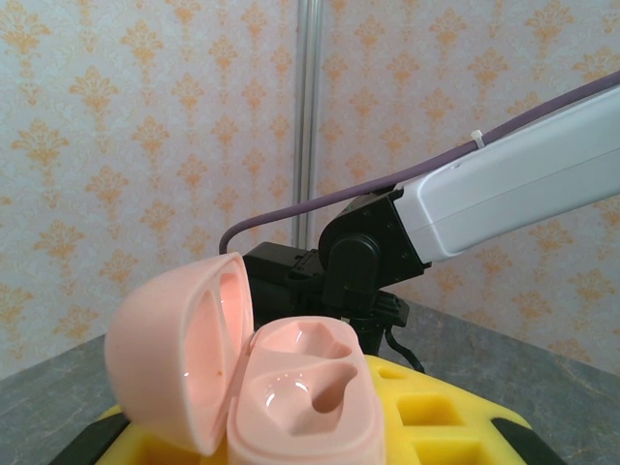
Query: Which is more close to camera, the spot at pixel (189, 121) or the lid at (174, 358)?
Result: lid at (174, 358)
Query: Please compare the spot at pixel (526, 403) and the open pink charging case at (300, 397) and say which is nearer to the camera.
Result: open pink charging case at (300, 397)
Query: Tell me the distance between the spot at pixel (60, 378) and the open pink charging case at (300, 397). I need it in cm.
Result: 54.3
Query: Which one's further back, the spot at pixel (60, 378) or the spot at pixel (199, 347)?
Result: spot at pixel (60, 378)
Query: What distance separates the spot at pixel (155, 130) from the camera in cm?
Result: 56.2
